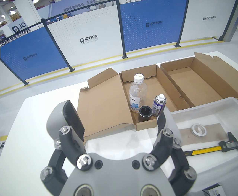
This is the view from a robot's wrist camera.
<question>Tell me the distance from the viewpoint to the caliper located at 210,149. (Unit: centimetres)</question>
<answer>about 27.1 cm</answer>
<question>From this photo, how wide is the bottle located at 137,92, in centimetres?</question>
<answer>about 5.9 cm</answer>
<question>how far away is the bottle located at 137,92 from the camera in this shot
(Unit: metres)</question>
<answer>about 0.305 m</answer>
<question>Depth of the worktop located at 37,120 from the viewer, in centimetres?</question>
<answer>about 48.1 cm</answer>
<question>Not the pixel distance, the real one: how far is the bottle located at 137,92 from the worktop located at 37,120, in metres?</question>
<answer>about 0.565 m</answer>
